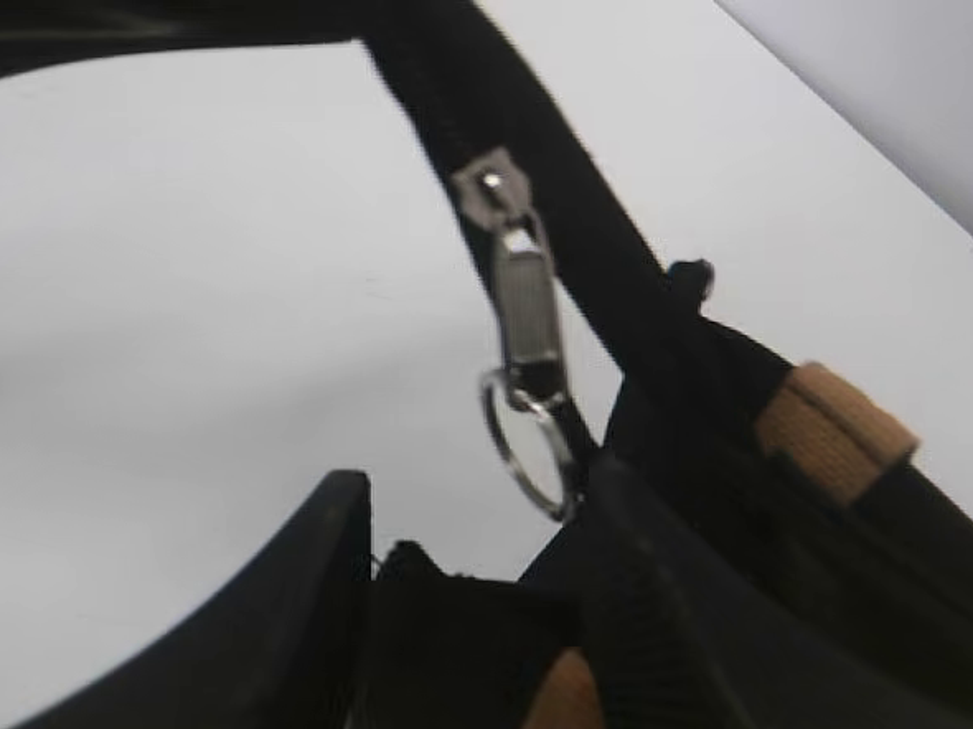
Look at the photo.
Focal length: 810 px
Prompt: Is the tool tip left of the bag located at (756, 609)? Reply YES or NO.
Response: YES

Prompt: depth of the bag located at (756, 609)
Answer in cm.
Response: 8.2

